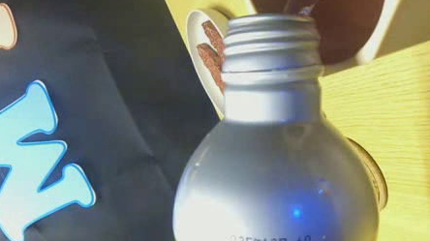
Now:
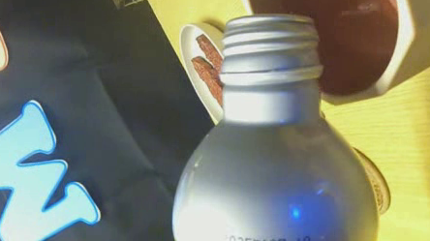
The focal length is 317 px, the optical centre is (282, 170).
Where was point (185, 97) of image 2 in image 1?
[189, 84]
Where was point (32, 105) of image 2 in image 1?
[36, 85]
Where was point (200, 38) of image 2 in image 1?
[206, 24]
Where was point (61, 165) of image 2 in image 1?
[60, 146]
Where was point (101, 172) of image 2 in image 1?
[99, 155]
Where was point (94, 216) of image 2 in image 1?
[89, 199]
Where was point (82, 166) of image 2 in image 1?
[81, 148]
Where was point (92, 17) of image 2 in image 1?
[102, 1]
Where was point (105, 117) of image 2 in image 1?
[107, 100]
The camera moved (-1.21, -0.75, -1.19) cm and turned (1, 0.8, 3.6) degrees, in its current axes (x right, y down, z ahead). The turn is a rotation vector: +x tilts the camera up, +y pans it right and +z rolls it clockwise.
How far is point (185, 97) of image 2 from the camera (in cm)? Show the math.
Same point in image 1: (189, 84)
Lens distortion: too large to triangulate
Depth: about 72.0 cm
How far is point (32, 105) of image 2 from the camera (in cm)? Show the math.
Same point in image 1: (36, 85)
Lens distortion: too large to triangulate
Depth: about 58.5 cm
